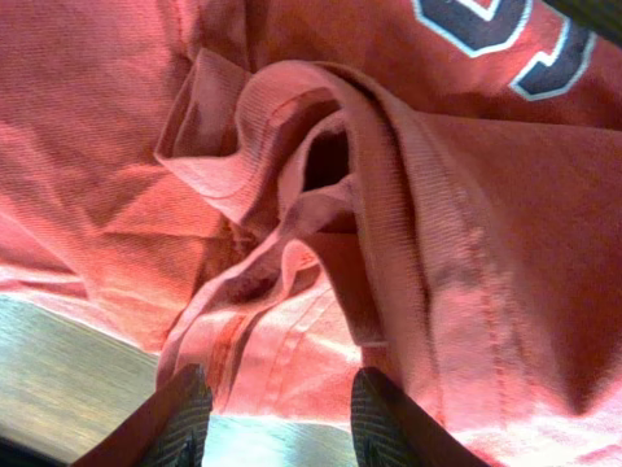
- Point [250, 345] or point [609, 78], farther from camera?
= point [250, 345]
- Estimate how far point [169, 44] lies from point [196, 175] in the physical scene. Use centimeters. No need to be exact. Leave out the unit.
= 3
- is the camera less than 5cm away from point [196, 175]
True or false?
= False.
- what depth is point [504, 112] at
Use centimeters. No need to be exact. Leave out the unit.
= 12
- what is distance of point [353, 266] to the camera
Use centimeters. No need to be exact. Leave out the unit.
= 10
